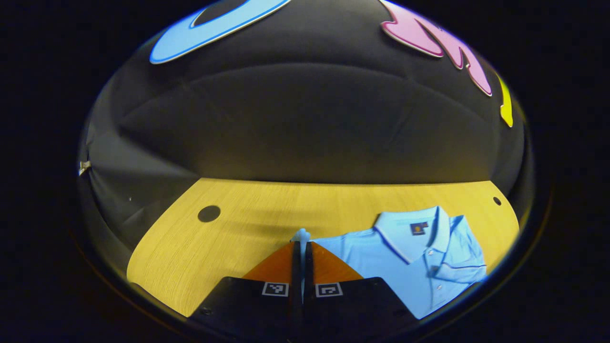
Give me the depth of the point at (347, 267). Give it in centimeters.
Answer:
8.8
What's the range from the camera to the point at (229, 267) (centimeters)?
Answer:
16.6
So how far away from us is the shirt at (410, 259) in this picture (centimeters)?
Answer:
16.1
Is the point at (205, 80) nearer than 5.9 cm to the camera or not? (yes/no)
Answer:
No.
For the log: distance between the shirt at (410, 259) and the point at (229, 267) (centimeters)?
Answer:
27.3
What's the depth of the point at (356, 211) in this frame (centimeters)?
Answer:
27.7
What's the depth of the point at (199, 128) in this frame (centimeters)?
Answer:
21.0
In this picture, how far from the camera is the point at (434, 179) (centimeters)?
Answer:
29.9
